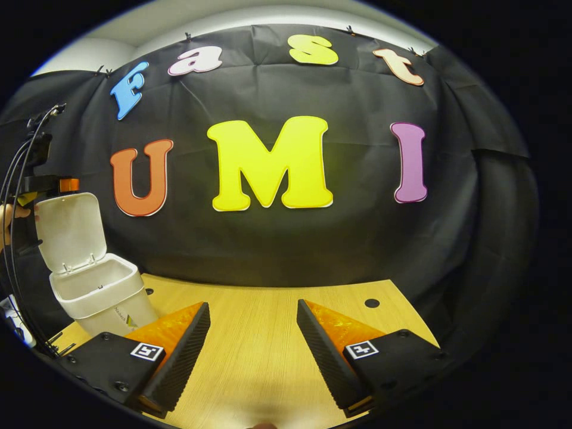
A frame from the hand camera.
distance from camera to the spot at (299, 145)? Use centimeters. Tell me briefly.
Answer:
52.1 cm from the camera.
what depth is the spot at (174, 181) at
Use centimeters. Tell me briefly.
Answer:
About 54.3 cm from the camera.
Which is farther from the spot the photo was taken from, the spot at (217, 294) or the spot at (384, 152)? Tell me briefly.
Answer:
The spot at (217, 294), by depth.
Quick check: how far is the spot at (174, 181) from the spot at (389, 224)? Use centimeters. Tell me briefly.
Answer:
Roughly 74.1 cm.
